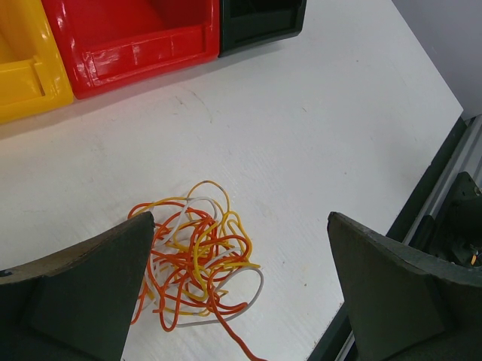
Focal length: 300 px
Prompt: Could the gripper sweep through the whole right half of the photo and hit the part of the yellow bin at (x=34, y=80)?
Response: no

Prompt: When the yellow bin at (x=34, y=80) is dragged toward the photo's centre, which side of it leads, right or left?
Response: right

